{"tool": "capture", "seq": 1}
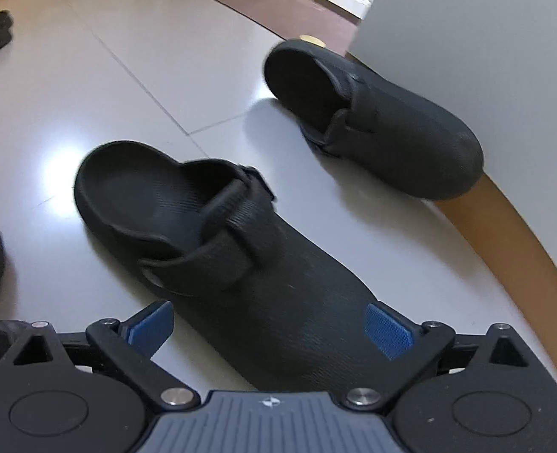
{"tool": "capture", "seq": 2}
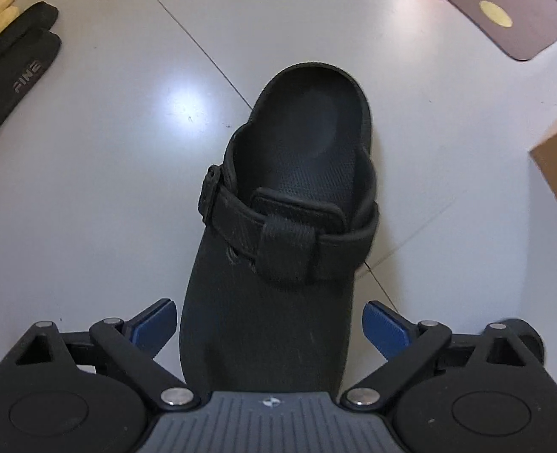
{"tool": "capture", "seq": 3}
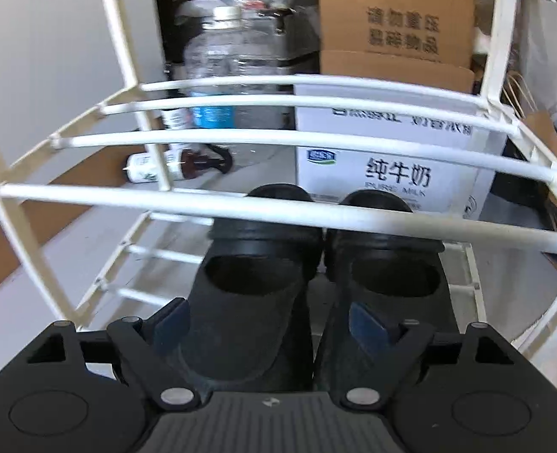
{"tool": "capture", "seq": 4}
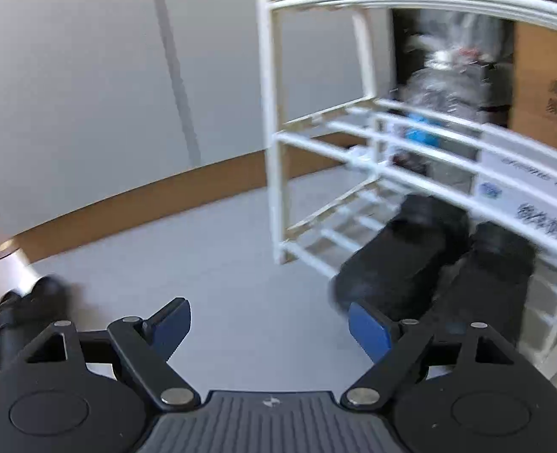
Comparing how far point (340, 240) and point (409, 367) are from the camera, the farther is point (340, 240).
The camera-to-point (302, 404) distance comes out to 53 millimeters.
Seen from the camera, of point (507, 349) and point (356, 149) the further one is point (356, 149).
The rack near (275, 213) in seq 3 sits 122 millimeters from the camera.
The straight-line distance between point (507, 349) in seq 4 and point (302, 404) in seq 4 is 60 millimeters.
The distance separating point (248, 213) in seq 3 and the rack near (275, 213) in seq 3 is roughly 11 millimeters.
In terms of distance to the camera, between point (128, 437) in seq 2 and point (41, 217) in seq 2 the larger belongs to point (41, 217) in seq 2.
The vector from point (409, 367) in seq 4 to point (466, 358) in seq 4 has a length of 16 millimeters.
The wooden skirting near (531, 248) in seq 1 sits 294 millimeters from the camera.
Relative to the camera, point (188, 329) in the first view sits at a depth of 219 millimeters.
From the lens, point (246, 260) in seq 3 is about 200 millimeters away.
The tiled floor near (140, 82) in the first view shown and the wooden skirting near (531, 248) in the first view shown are 539 millimeters apart.
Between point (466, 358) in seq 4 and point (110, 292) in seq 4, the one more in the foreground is point (466, 358) in seq 4.
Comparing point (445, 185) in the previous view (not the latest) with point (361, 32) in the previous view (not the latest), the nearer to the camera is point (445, 185) in the previous view (not the latest).
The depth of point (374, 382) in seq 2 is 61 millimeters.
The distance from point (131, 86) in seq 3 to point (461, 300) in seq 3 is 430 millimeters.
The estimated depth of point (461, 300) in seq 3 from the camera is 284 millimeters.
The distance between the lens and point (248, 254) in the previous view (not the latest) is 199 millimeters.
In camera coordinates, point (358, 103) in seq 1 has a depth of 280 millimeters.
